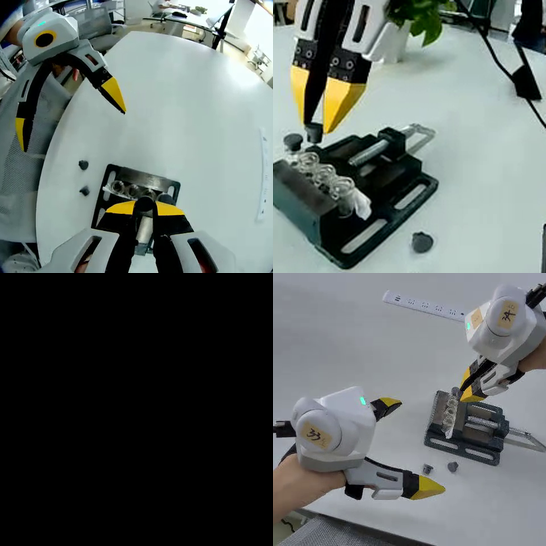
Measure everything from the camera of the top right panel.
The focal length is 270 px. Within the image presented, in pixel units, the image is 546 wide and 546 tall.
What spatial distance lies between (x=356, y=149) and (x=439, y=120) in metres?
0.200

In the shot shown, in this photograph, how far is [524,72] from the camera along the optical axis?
0.685 metres

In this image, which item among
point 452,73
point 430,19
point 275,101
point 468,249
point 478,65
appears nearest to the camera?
point 468,249

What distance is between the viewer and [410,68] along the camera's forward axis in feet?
2.315

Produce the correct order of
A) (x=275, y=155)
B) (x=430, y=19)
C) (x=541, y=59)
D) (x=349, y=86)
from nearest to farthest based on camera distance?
1. (x=349, y=86)
2. (x=275, y=155)
3. (x=430, y=19)
4. (x=541, y=59)

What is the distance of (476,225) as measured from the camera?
25.7cm

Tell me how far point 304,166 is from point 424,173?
0.474ft

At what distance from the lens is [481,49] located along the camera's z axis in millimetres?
1199

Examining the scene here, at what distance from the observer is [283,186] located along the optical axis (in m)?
0.202

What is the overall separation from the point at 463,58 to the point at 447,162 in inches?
27.44

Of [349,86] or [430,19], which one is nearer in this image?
[349,86]

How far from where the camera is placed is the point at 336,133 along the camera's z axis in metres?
0.366

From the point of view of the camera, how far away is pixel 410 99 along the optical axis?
0.515m

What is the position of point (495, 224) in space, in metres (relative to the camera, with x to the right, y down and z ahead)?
(0.091, 0.094, 0.261)

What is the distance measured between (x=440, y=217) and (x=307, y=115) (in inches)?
6.40

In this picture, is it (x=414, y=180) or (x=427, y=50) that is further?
(x=427, y=50)

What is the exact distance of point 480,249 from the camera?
23.0cm

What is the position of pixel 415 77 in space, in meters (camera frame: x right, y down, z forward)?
(0.016, -0.145, 0.644)

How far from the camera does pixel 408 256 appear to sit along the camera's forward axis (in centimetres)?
21.4

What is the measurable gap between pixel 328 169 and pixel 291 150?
40mm

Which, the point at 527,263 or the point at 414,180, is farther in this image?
the point at 414,180

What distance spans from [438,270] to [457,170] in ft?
0.503

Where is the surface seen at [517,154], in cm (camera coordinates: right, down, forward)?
(17.1, 3.0, 39.6)
